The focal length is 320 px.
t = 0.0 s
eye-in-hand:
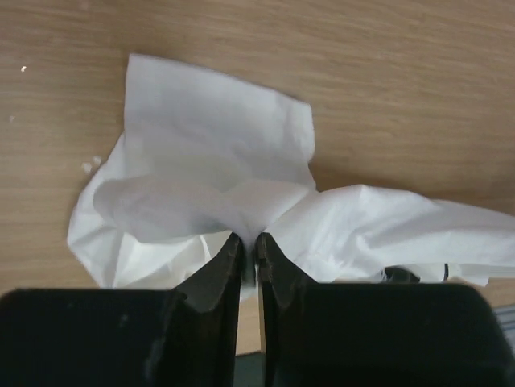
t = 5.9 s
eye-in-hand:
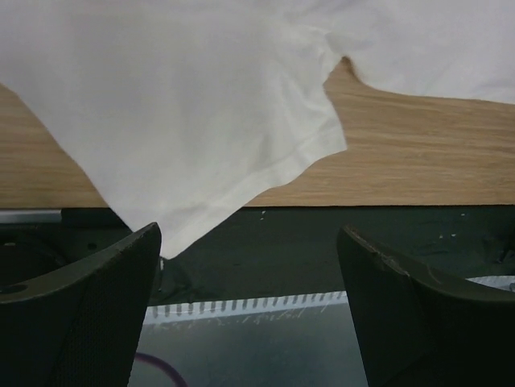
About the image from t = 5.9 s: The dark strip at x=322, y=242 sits 30.7 centimeters from the camera.
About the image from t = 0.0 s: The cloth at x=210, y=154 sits 14.8 centimeters from the gripper's fingertips.
